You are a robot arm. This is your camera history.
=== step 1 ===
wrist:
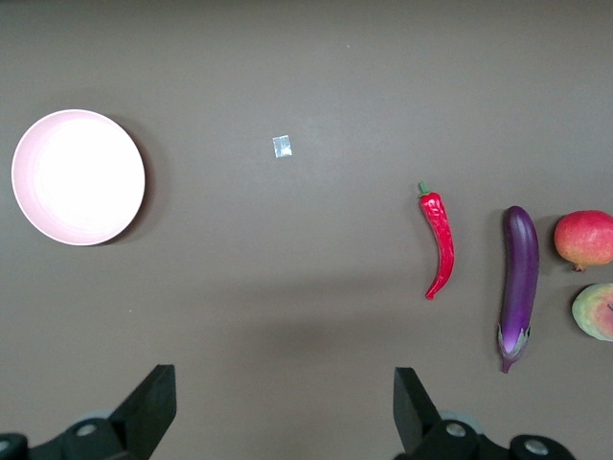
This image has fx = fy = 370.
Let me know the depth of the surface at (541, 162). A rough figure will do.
54 cm
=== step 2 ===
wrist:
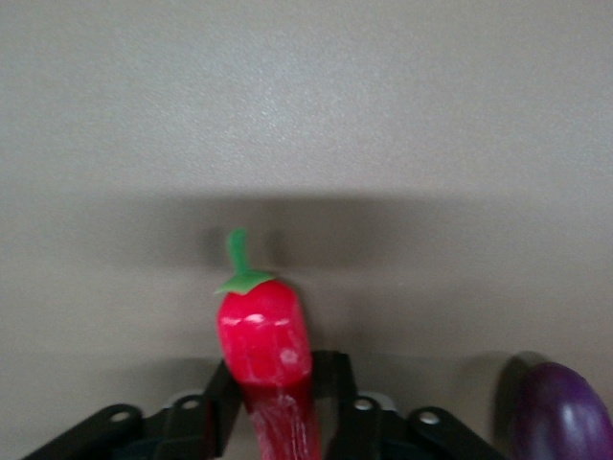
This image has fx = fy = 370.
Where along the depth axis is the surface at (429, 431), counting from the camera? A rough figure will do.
10 cm
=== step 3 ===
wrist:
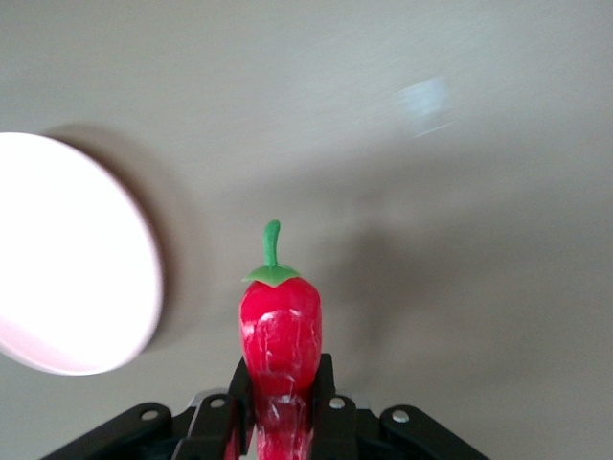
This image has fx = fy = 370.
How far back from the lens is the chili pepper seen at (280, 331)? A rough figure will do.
12 cm
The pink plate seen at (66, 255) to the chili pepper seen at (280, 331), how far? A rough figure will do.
26 cm
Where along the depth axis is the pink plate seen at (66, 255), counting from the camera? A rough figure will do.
30 cm
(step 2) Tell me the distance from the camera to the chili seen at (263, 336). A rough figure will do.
12 cm
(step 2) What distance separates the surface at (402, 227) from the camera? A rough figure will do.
15 cm
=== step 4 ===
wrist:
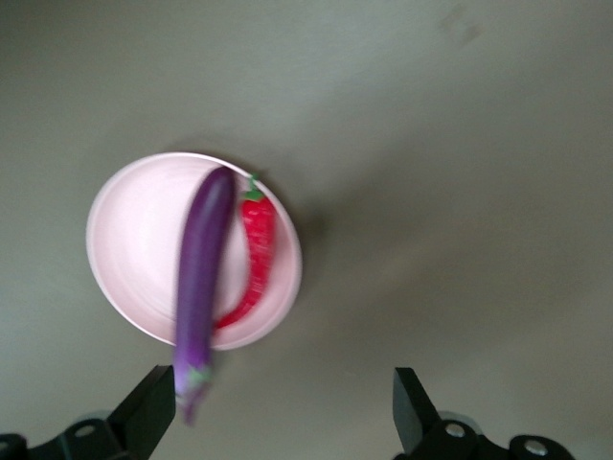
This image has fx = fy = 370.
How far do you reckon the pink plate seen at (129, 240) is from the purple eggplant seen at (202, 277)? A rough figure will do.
9 cm
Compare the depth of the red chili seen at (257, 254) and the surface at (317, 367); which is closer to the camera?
the red chili seen at (257, 254)
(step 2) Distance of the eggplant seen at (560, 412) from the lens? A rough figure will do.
13 cm
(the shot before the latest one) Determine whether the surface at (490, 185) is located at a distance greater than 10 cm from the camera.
yes
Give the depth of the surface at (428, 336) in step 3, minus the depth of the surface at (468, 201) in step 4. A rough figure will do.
-7 cm
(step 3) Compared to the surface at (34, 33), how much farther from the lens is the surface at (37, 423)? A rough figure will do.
12 cm
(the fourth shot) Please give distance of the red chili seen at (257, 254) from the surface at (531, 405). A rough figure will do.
35 cm
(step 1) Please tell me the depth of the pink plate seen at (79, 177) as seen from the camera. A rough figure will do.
56 cm
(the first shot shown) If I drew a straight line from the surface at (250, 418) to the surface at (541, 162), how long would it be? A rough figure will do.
59 cm
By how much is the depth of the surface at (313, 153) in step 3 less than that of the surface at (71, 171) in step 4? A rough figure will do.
10 cm
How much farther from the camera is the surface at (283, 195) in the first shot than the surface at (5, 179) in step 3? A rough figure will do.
26 cm
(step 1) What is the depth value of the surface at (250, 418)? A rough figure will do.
59 cm
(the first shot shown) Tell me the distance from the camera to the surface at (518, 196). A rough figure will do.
55 cm
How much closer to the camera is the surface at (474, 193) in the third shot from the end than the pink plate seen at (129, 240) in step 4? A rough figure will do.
22 cm
